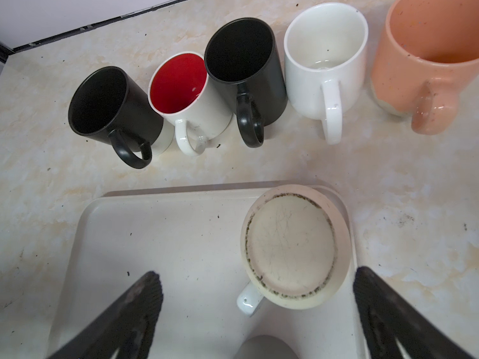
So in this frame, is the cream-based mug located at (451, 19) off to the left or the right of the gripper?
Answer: right
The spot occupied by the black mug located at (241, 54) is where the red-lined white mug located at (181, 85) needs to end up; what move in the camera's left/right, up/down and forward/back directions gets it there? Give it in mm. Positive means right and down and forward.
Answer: 85, -26, -31
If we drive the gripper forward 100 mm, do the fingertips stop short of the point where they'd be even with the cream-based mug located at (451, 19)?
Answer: yes
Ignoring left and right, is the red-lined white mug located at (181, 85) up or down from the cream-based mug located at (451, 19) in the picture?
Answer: down
